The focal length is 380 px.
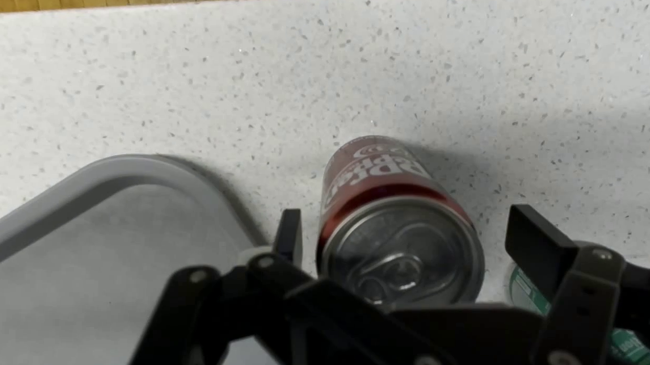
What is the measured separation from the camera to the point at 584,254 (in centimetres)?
11.0

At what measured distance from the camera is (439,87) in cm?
20.8

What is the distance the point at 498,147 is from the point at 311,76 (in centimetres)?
11.4

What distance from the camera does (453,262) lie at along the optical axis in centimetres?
13.0

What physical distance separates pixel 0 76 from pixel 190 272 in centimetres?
19.1

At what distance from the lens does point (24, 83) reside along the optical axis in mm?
212

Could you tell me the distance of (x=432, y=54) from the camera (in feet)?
0.67

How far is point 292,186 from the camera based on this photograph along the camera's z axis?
0.23m

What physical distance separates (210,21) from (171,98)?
0.05 m

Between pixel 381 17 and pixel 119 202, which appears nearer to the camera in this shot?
pixel 381 17

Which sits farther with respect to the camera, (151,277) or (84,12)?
(151,277)

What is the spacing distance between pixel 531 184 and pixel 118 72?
241 millimetres

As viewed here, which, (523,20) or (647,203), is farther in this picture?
(647,203)

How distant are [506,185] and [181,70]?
19.5cm

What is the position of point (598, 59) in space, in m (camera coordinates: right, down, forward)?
(0.147, -0.066, 0.203)

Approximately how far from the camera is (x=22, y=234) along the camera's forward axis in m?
0.22

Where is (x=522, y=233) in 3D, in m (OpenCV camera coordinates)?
(0.075, 0.020, 0.144)

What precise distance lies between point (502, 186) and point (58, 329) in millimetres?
294

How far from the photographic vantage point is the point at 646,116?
21.1cm

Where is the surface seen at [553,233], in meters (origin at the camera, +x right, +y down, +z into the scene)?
(0.078, 0.017, 0.130)

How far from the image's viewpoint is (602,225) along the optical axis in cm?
23.0
